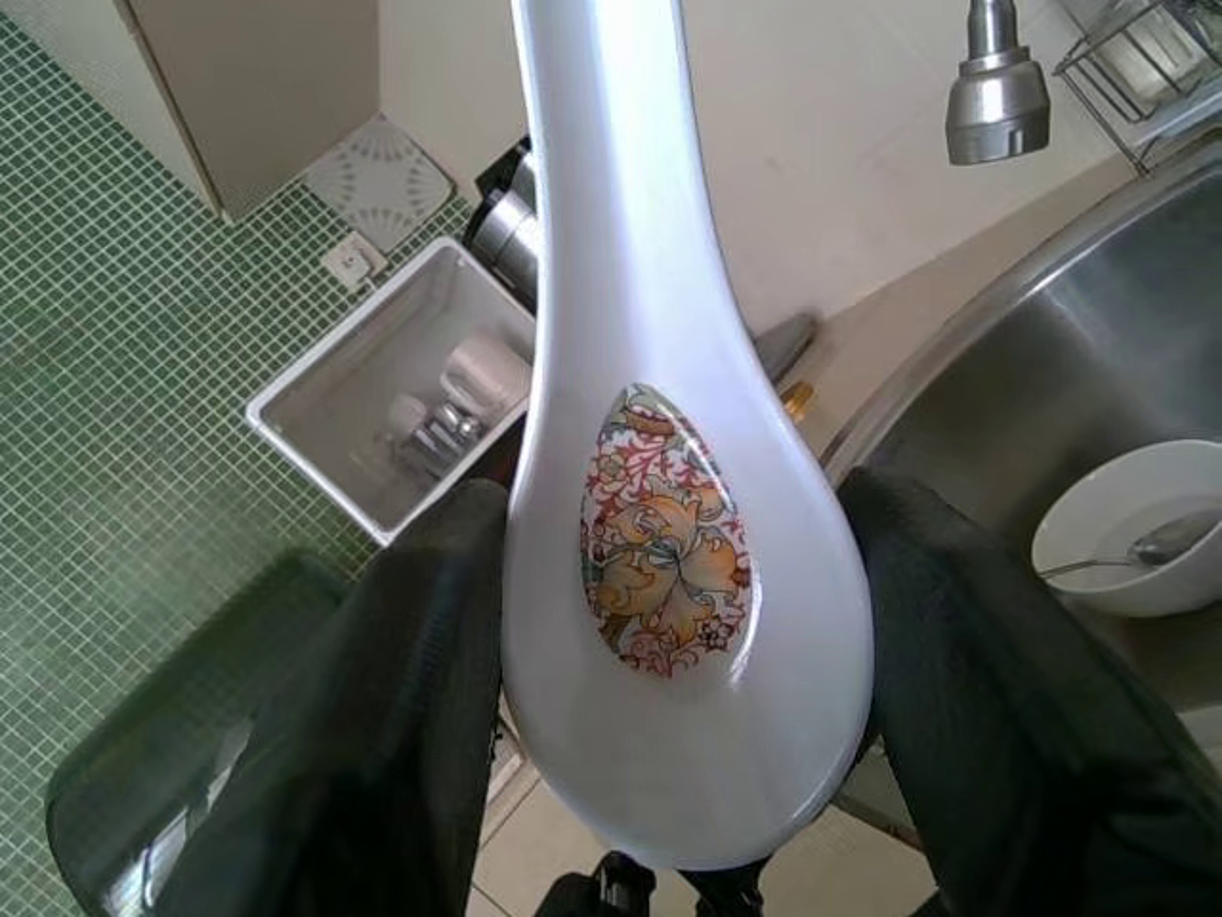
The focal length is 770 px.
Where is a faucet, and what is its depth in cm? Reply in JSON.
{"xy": [999, 113], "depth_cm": 31.8}
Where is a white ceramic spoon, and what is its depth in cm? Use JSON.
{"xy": [707, 574], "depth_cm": 9.8}
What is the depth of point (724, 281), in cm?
9.3
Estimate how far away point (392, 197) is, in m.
1.094
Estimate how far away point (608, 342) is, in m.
0.096
